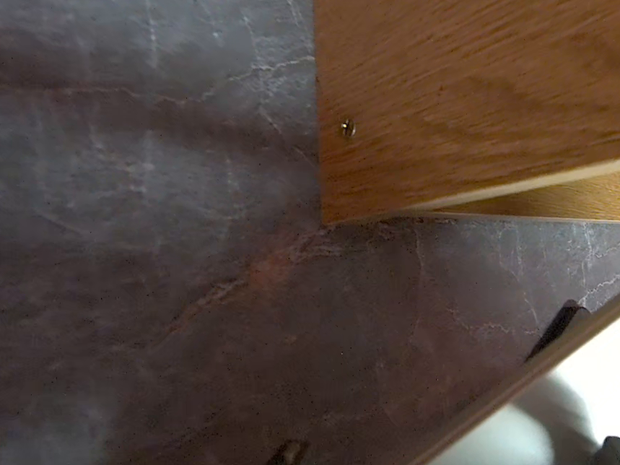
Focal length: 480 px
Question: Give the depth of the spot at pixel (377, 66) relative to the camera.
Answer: 5.6 inches

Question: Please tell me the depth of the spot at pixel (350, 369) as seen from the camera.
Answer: 6.6 inches

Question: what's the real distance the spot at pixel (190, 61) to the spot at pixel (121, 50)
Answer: 0.6 inches

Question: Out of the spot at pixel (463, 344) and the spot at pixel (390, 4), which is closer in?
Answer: the spot at pixel (390, 4)

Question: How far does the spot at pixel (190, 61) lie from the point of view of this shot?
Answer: 5.9 inches

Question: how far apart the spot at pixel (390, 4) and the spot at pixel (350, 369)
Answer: 4.3 inches

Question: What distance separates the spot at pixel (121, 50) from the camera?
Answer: 5.5 inches

